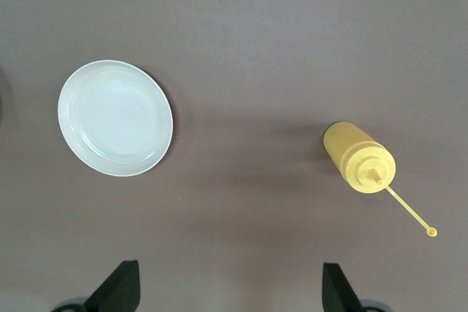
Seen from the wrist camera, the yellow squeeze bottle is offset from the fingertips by 15 centimeters right.
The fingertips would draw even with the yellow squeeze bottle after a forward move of 21 centimeters.
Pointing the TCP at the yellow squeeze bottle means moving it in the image up.
